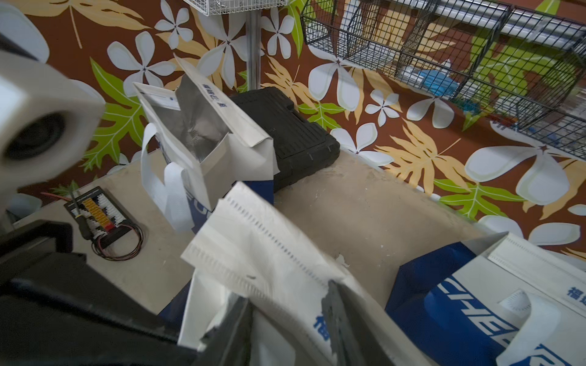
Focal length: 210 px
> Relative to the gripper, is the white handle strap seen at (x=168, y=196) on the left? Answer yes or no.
yes
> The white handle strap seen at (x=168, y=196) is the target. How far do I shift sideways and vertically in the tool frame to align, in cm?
left: 16.1 cm, then down: 4.5 cm
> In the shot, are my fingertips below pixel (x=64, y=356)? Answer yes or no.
no
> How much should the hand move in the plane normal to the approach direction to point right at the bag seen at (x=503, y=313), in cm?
right: 24.3 cm, then down: 14.4 cm
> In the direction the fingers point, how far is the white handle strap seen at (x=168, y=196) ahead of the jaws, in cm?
roughly 16.5 cm
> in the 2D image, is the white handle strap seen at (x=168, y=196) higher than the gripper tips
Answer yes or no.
yes
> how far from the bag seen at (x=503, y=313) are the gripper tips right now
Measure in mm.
roughly 296 mm
